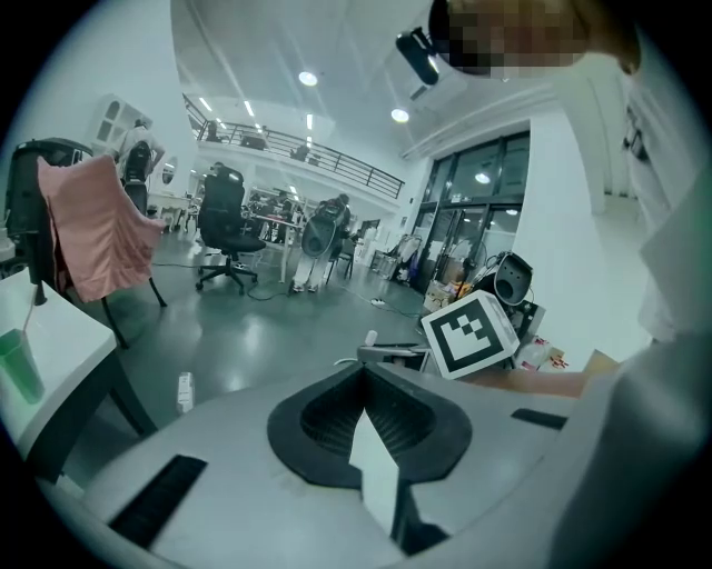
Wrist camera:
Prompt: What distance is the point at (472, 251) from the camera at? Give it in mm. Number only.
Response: 3191

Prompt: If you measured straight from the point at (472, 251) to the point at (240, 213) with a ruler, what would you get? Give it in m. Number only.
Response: 4.057

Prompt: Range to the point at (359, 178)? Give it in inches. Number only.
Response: 217.3

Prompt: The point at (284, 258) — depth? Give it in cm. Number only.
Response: 195.1

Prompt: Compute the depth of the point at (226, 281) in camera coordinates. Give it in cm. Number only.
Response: 149.3

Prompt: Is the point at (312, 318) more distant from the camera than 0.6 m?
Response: Yes

